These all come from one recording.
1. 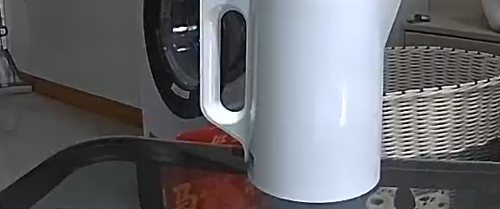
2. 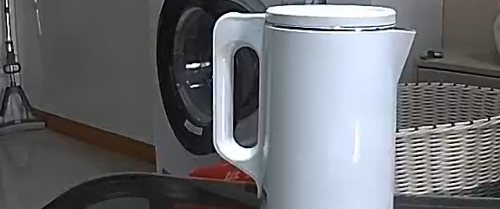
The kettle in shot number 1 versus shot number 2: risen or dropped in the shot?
risen

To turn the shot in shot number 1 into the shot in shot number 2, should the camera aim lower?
no

